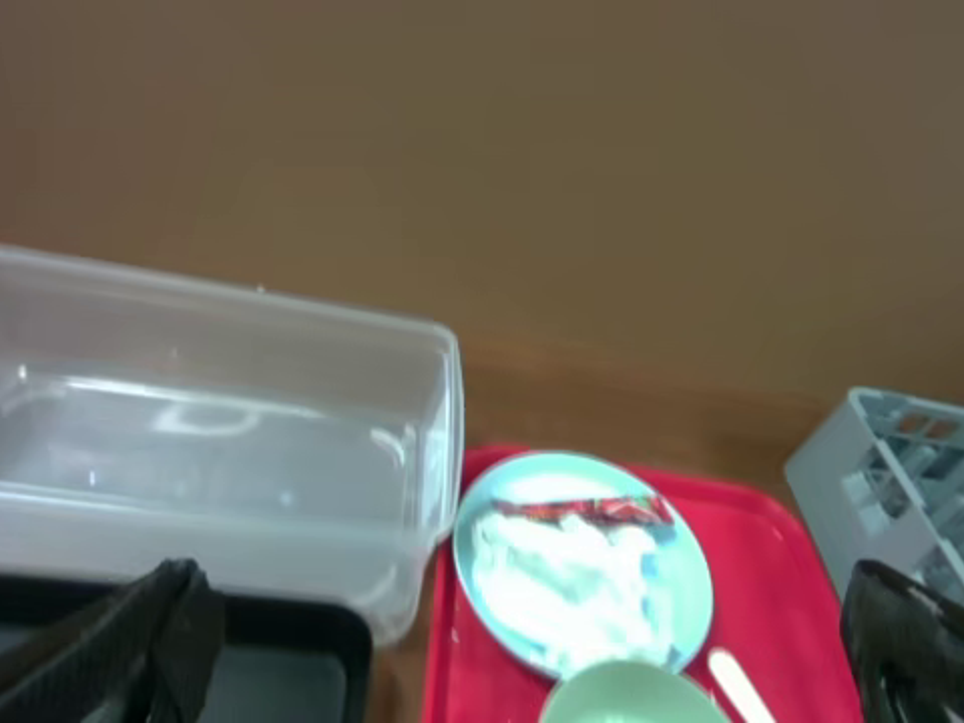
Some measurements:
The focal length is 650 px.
**Question:** pointing at the black tray seen at (292, 673): required horizontal and vertical move
**Answer:** 5.2 inches left, 9.4 inches down

**Question:** How far laterally do the gripper fingers have to travel to be aligned with the red wrapper seen at (613, 511)?
**Answer:** 2.4 inches right

**Question:** Tell me the distance from the camera to the black tray seen at (292, 673).
**Answer:** roughly 14.1 inches

**Question:** Compute the distance along the gripper's forward axis from the finger tips to the red wrapper seen at (613, 511).
**Answer:** roughly 12.5 inches

